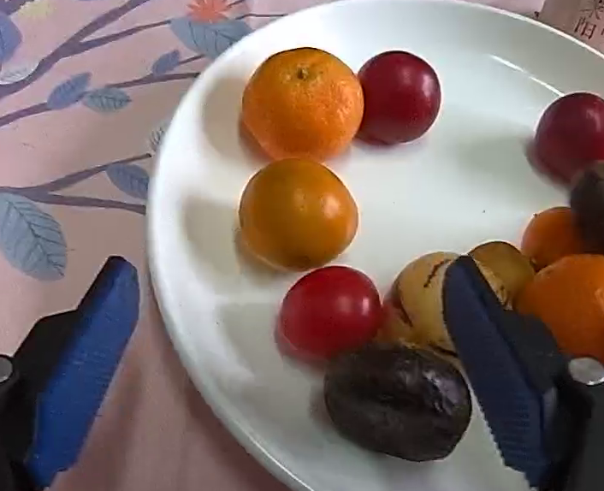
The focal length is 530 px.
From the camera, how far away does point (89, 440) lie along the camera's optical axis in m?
0.150

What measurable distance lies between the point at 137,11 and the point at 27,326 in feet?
0.654

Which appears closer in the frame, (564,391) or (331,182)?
(564,391)

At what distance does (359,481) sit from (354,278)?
0.199ft

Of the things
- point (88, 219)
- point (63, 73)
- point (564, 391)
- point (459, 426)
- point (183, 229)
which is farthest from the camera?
point (63, 73)

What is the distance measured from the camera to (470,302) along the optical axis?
0.105 meters

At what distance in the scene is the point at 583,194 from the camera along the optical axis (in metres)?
0.148

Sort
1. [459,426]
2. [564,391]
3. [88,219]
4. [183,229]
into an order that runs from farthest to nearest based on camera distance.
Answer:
[88,219] → [183,229] → [459,426] → [564,391]

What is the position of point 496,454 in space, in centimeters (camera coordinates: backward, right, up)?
(-15.6, 6.3, -7.1)

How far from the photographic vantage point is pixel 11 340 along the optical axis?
16.3 centimetres

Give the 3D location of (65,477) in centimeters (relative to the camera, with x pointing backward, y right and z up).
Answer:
(-14.2, -7.1, -7.6)

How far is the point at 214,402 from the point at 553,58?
24.1 cm

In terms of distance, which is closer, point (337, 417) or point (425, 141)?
point (337, 417)

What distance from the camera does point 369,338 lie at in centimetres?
15.5

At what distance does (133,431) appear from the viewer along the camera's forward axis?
155 mm

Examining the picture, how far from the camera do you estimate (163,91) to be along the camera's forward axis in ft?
0.792

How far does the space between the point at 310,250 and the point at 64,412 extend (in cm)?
10.0

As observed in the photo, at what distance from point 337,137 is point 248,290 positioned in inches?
2.58

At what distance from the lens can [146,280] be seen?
18.6cm

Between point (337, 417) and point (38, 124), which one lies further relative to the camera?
point (38, 124)

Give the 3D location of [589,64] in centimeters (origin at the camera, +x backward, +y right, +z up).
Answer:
(-24.2, 15.7, 9.0)

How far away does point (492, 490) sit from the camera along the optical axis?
0.481ft

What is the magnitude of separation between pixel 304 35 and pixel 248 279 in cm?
11.9
